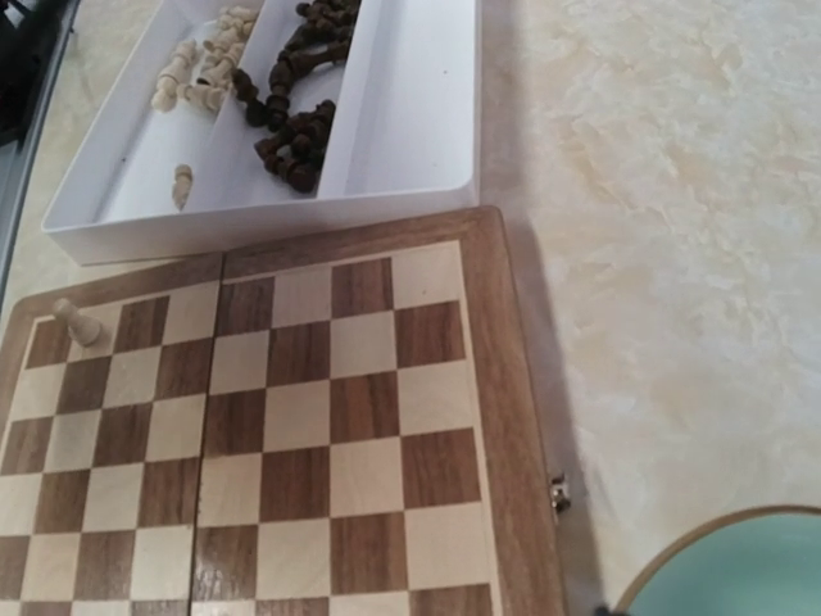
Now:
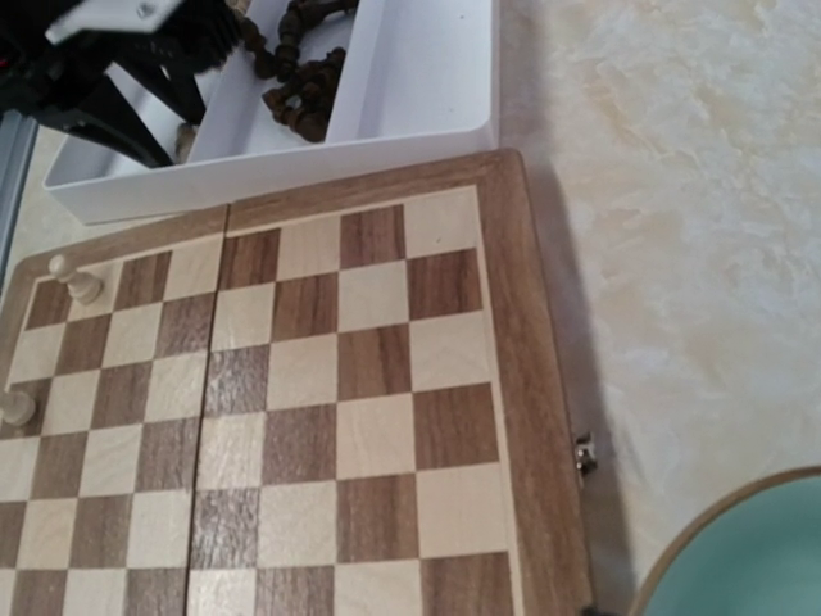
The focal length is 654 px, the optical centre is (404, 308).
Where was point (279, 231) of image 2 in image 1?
[273, 280]
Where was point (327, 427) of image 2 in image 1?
[321, 468]
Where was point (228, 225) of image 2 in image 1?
[224, 273]
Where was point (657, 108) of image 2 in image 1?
[629, 165]
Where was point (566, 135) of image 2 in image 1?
[543, 190]
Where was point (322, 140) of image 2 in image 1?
[314, 193]
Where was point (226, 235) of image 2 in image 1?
[222, 282]
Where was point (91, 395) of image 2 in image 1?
[93, 434]
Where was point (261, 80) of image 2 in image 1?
[252, 128]
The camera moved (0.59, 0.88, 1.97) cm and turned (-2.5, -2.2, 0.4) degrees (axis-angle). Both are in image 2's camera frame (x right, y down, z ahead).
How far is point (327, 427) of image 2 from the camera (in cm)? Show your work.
Same point in image 1: (321, 468)
Lens distortion: small
With the camera's turn undone = (321, 468) rotated by (2.5, 2.2, -0.4) degrees = (348, 438)
Shift in x = 348 - 327 = 21 px
Pixels from centre = 348 - 404 = -56 px
Depth = (focal length * move right - pixels from centre * move ahead) / shift = (654 * 0.59 - (-56) * 1.97) / 21 = (385.86 - (-110.32)) / 21 = 496.18 / 21 = 23.6 cm
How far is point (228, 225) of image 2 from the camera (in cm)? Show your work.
Same point in image 1: (224, 273)
Lens distortion: small
With the camera's turn undone = (224, 273) rotated by (2.5, 2.2, -0.4) degrees = (250, 246)
Shift in x = 250 - 228 = 22 px
Pixels from centre = 250 - 404 = -154 px
Depth = (focal length * move right - pixels from centre * move ahead) / shift = (654 * 0.59 - (-154) * 1.97) / 22 = (385.86 - (-303.38)) / 22 = 689.24 / 22 = 31.3 cm
